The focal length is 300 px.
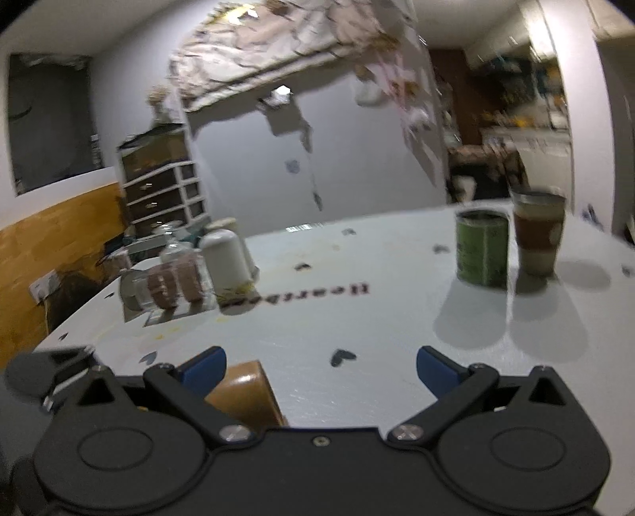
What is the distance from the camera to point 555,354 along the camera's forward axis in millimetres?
200

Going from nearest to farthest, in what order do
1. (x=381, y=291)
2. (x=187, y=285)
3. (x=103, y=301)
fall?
(x=381, y=291), (x=187, y=285), (x=103, y=301)

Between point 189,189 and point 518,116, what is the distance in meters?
3.243

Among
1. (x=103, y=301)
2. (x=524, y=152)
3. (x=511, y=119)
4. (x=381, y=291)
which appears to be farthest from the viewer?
(x=511, y=119)

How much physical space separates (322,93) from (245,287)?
1032mm

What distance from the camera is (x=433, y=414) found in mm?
63

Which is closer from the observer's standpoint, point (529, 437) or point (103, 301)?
point (529, 437)

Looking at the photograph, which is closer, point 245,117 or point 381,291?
point 381,291

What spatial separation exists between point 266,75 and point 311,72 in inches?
7.65

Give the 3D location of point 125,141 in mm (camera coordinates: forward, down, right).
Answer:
(1059, -634, -945)

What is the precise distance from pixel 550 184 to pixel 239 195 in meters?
2.144

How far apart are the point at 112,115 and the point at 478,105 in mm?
3485

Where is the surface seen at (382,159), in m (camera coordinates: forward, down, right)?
(1.188, -0.499, 0.251)

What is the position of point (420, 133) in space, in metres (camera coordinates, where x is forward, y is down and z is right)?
(1.107, -0.605, 0.412)

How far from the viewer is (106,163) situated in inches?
50.17

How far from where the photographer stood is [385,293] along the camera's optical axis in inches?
14.61

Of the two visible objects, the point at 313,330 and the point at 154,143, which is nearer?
the point at 313,330

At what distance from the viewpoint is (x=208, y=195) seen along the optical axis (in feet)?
4.398

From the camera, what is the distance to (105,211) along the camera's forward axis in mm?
1239

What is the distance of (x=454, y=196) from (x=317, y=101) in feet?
2.479

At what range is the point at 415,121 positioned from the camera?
1067 millimetres

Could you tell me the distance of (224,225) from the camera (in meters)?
0.464

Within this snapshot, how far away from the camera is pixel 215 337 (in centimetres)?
35.3
